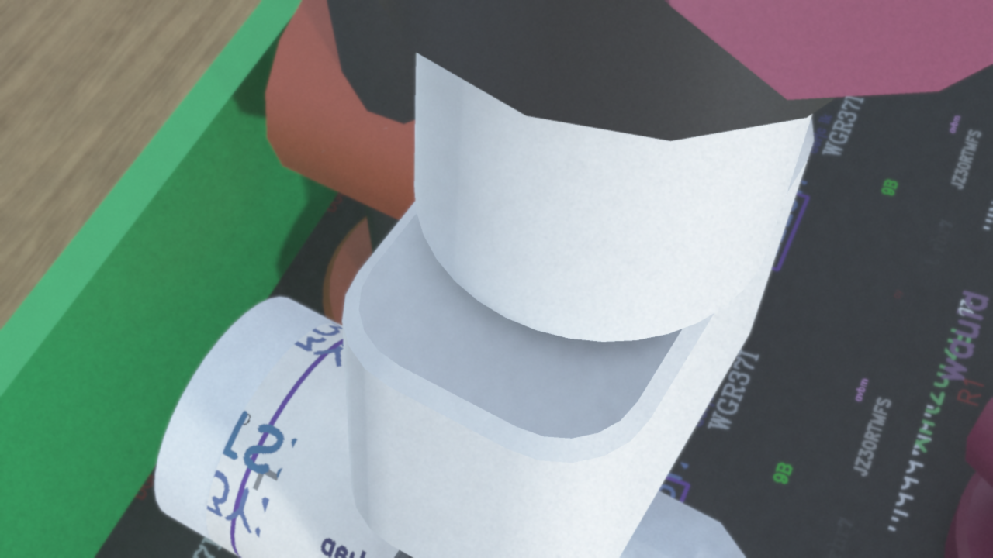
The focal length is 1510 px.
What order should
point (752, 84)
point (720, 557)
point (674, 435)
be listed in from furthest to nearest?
point (720, 557), point (674, 435), point (752, 84)

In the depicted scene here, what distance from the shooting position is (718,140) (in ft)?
0.630

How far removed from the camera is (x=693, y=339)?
0.233 metres

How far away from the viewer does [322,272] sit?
825 mm

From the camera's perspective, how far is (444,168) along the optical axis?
21.4cm

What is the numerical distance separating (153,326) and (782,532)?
0.311 m

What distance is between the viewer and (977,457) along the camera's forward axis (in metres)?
0.632

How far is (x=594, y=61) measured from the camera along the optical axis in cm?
16.7

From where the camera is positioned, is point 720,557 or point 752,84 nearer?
point 752,84

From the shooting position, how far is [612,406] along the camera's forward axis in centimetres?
22.2

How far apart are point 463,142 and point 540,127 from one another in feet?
0.054

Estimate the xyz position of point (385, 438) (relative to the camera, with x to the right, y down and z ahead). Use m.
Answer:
(-0.018, 0.025, 0.239)

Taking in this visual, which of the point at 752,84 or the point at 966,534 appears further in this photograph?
the point at 966,534

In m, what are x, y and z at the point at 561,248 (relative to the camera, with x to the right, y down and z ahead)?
(0.009, -0.004, 0.209)

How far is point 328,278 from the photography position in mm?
779

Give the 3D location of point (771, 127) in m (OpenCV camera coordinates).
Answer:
(0.036, -0.020, 0.196)

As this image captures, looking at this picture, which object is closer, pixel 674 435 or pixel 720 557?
pixel 674 435

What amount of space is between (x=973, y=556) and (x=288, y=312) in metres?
0.412

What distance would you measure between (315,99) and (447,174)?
0.440m

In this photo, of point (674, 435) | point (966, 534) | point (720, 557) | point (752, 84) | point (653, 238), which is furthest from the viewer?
point (966, 534)

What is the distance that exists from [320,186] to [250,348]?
0.491 metres

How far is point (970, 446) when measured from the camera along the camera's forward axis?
24.87 inches

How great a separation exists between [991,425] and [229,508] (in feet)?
1.233
